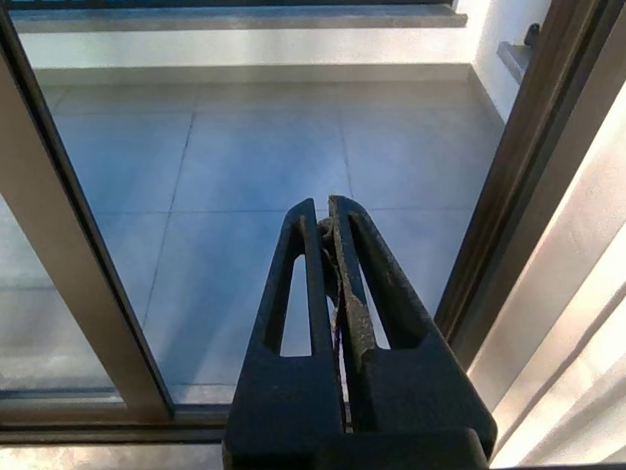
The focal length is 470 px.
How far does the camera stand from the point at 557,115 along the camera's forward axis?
20.18 inches

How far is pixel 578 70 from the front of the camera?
1.565 feet

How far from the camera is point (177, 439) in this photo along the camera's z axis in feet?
3.632

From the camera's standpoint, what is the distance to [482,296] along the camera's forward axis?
0.745 meters

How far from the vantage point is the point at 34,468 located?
1.064m

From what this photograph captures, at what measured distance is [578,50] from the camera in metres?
0.465

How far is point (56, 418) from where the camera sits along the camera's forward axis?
1.118 metres

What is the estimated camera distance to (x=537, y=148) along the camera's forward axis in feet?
1.779
